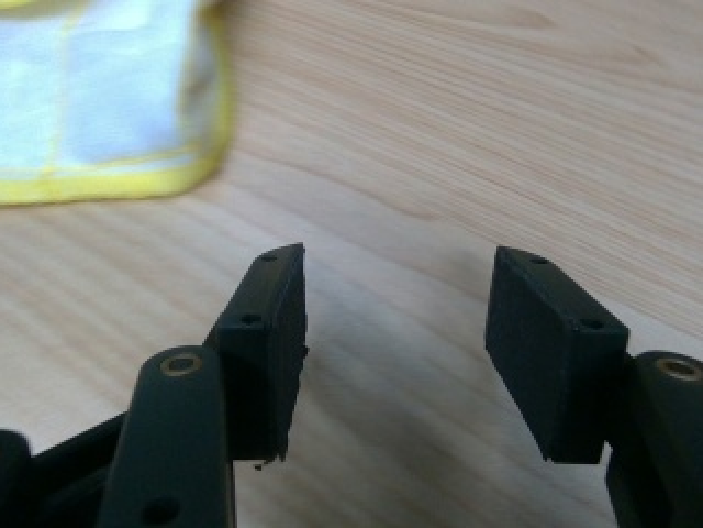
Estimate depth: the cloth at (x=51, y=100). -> 14.9 cm
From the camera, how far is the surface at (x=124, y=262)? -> 12.5 cm
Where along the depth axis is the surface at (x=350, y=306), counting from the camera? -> 11.9 cm
